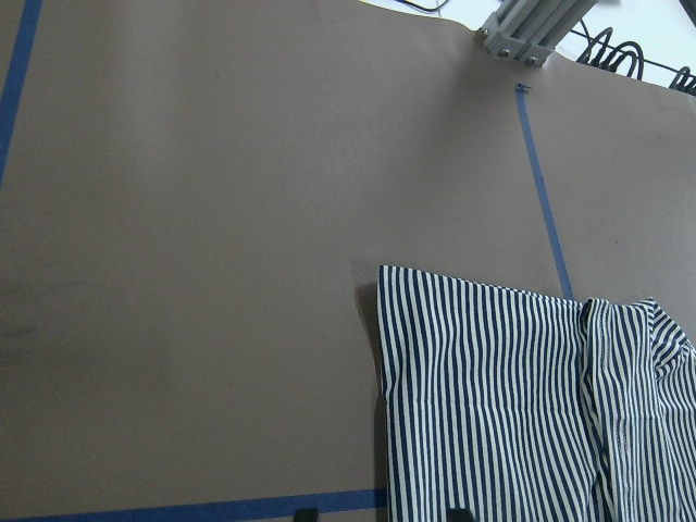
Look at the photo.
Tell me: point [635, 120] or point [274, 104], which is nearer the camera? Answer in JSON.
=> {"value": "point [274, 104]"}
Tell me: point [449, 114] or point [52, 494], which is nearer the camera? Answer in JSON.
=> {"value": "point [52, 494]"}
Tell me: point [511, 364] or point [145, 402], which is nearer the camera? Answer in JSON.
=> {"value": "point [145, 402]"}
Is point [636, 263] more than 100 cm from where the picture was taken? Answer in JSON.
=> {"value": false}
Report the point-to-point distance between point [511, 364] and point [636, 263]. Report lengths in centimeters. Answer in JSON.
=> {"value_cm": 18.4}
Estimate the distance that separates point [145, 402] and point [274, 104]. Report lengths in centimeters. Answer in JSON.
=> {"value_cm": 22.4}
